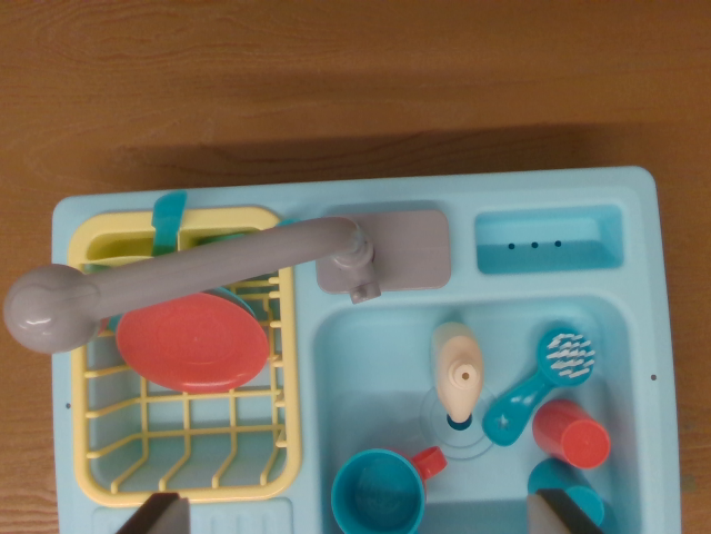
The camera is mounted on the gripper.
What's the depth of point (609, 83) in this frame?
0.537 metres
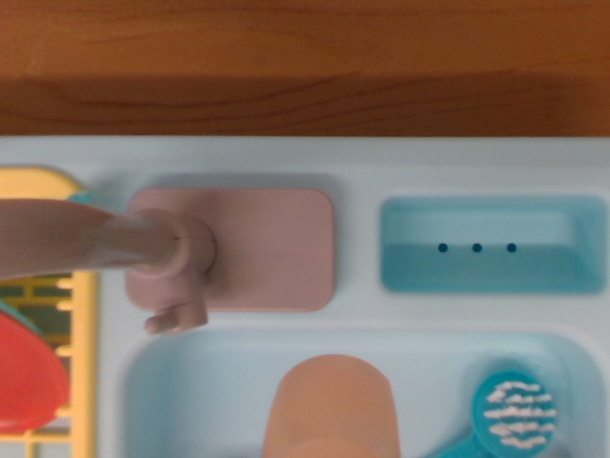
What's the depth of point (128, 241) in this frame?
0.201 metres
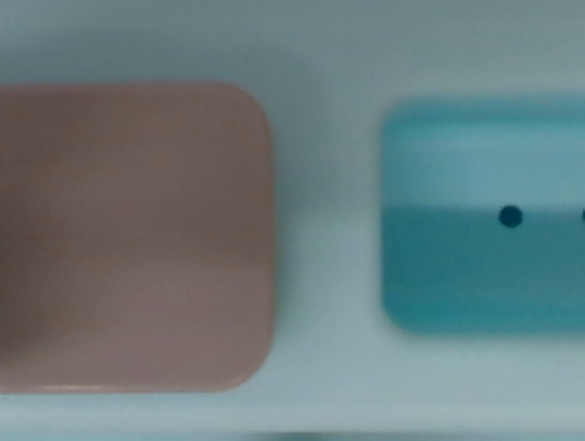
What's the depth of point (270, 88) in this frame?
0.228 metres
